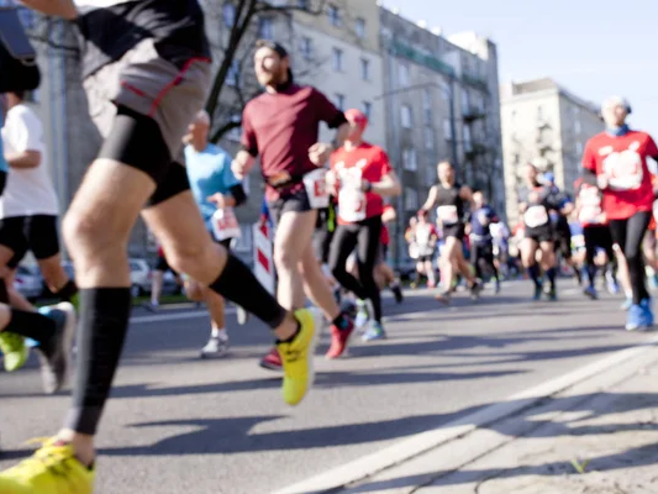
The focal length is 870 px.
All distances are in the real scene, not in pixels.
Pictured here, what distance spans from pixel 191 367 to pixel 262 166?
1543 millimetres

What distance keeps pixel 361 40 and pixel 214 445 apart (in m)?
48.8

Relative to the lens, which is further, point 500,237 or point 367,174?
point 500,237

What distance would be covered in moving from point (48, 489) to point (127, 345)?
19.7 ft

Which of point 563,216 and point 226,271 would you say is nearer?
point 226,271

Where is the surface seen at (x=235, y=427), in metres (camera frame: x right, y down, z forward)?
(-0.41, 0.80, 3.85)

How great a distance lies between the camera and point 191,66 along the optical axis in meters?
2.61

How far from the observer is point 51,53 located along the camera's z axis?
30.4 metres

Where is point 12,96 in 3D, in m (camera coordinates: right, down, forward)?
(-1.94, -0.92, 5.39)

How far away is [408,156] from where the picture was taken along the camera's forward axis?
55288 millimetres

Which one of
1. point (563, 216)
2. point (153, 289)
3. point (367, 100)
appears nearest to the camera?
point (563, 216)

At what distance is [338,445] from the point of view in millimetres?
3457

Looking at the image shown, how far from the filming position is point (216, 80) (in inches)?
1031

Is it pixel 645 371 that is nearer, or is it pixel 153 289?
pixel 645 371

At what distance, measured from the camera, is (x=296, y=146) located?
5.44 m

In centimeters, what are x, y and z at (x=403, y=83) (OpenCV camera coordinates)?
(468, -1034, 5526)

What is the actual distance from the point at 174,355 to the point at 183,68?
468 centimetres

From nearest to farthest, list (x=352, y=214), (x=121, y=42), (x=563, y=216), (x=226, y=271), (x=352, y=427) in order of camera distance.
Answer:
(x=121, y=42) < (x=226, y=271) < (x=352, y=427) < (x=352, y=214) < (x=563, y=216)

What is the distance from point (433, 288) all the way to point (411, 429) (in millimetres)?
19223

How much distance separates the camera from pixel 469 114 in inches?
2540

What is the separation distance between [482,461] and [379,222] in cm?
472

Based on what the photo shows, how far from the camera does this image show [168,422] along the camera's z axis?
13.2ft

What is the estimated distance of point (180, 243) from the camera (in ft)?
10.2
